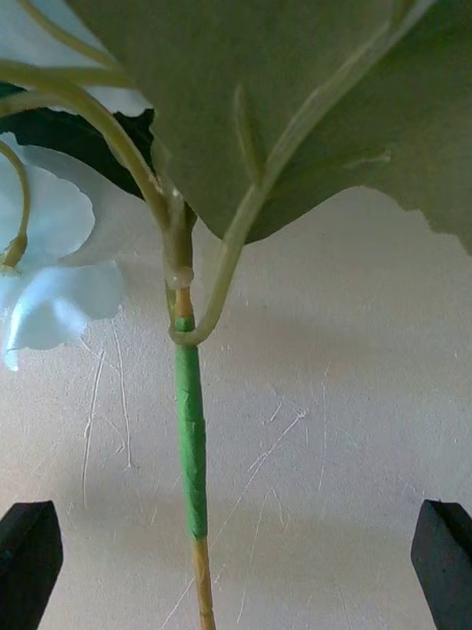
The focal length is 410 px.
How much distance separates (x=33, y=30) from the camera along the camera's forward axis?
0.291ft

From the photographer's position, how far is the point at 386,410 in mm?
107

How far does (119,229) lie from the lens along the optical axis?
0.323ft

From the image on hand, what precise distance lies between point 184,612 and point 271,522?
3.9cm

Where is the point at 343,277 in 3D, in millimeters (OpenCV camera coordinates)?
(27, -9, 101)

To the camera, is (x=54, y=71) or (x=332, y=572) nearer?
(x=54, y=71)

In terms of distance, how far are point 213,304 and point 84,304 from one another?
0.032m

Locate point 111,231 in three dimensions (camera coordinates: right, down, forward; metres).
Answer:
(-0.030, -0.020, 0.099)

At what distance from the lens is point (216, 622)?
0.119 meters

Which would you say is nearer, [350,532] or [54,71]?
[54,71]

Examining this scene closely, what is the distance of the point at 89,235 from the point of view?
0.099 meters

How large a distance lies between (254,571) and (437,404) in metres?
0.070

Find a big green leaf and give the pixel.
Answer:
[303,94]

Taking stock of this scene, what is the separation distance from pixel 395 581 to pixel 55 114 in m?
0.152

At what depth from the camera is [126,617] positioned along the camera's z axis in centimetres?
11.9

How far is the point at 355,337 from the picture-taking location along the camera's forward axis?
0.340 feet

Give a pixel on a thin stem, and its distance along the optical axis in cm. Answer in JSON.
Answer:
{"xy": [191, 448], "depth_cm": 10.7}

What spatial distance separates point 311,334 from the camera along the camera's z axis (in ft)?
0.339
